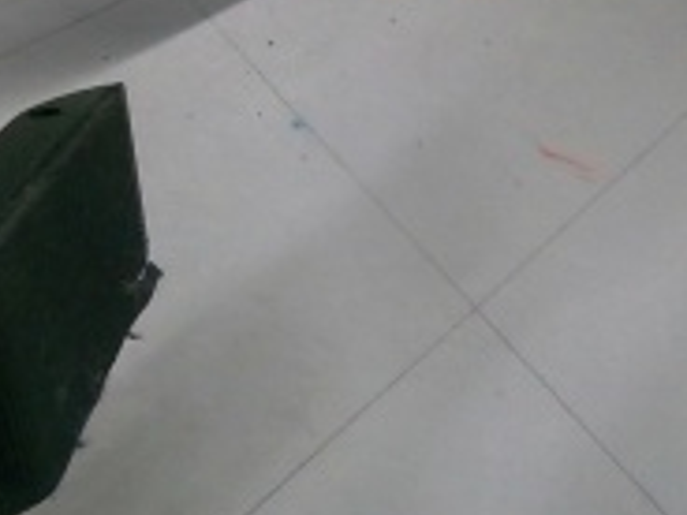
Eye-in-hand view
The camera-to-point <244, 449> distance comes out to 13.1 cm.
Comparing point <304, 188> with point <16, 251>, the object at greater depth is point <304, 188>.
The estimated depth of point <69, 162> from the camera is 8.5 cm.
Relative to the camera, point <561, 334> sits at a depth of 15.1 cm.
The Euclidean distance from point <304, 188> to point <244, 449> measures 4.9 cm.
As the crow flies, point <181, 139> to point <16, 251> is 8.0 cm.
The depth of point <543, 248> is 15.8 cm.
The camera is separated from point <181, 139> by 15.2 cm.
